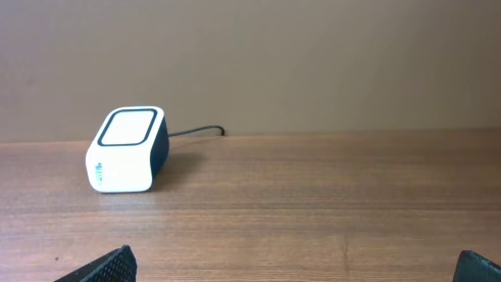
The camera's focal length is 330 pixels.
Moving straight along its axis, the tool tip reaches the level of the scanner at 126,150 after 13.1 in.
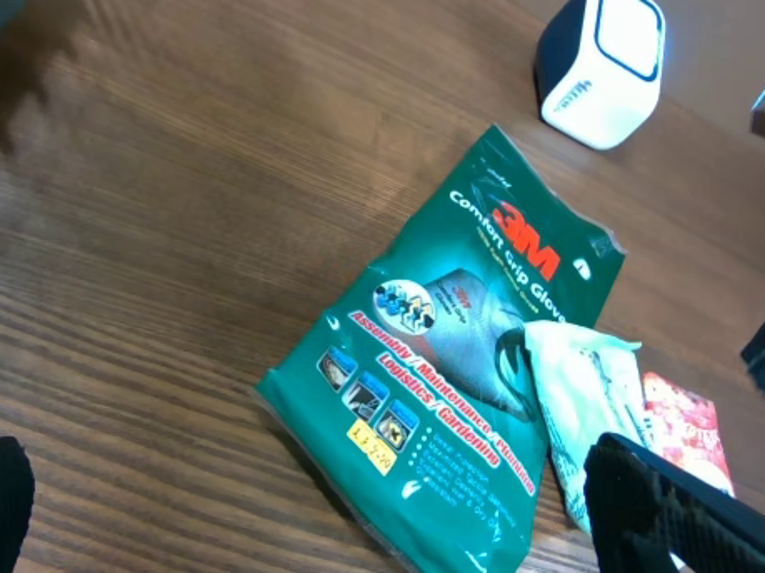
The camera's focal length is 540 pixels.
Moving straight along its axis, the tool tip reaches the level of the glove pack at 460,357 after 5.6 in.
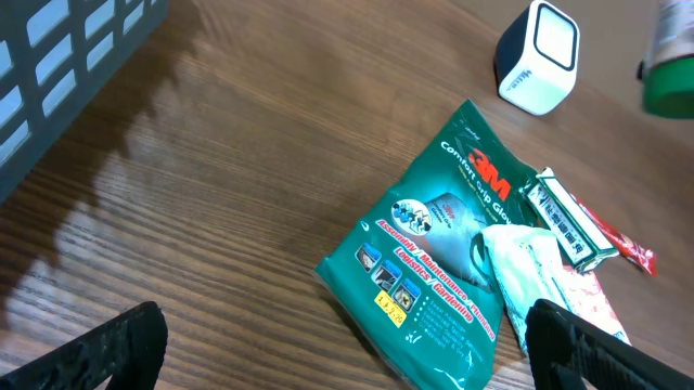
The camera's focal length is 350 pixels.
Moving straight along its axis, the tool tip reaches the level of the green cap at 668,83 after 7.9 in.
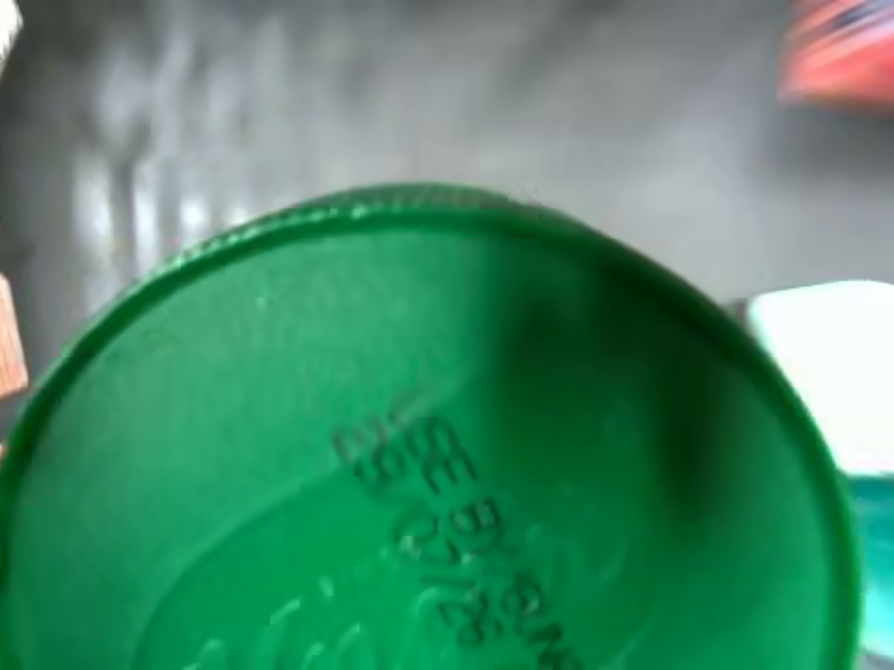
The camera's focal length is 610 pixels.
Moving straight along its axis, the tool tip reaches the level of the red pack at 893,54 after 1.6 in.
